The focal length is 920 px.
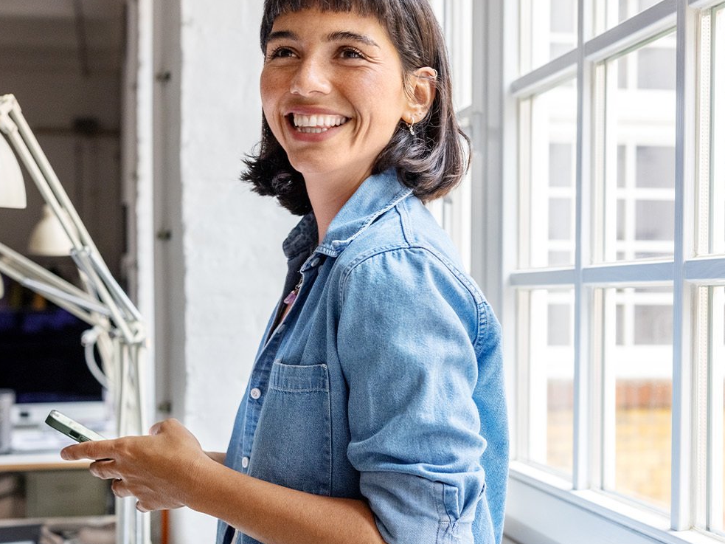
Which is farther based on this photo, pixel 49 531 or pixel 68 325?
pixel 68 325

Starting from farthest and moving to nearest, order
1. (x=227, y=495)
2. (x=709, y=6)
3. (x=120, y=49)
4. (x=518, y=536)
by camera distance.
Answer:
(x=120, y=49)
(x=518, y=536)
(x=709, y=6)
(x=227, y=495)

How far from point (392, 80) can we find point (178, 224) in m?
1.19

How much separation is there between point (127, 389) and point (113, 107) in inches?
245

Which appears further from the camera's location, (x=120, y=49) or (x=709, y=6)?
(x=120, y=49)

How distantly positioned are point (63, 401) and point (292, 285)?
8.65ft

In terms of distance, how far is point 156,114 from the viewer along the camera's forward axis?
2.47m

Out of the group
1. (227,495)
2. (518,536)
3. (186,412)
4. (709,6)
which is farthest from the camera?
(186,412)

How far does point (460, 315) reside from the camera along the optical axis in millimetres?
838

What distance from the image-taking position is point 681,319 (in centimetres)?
104

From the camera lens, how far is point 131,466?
0.86 metres

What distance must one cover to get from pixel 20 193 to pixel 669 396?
0.97 metres

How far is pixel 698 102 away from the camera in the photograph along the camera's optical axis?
3.43ft

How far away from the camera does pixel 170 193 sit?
2.19m

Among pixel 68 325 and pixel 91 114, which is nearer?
pixel 68 325

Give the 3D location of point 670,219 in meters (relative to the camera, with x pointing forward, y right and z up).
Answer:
(1.24, 0.41, 0.07)

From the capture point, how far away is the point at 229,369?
1.99 meters

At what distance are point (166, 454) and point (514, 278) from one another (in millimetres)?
808

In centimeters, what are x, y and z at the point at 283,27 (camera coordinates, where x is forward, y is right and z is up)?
(95, -8, 25)

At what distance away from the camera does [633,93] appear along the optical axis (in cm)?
127

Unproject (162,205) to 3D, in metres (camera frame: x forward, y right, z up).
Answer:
(2.34, -0.51, 0.17)

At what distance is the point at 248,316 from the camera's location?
200 cm

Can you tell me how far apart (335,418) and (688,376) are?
452mm
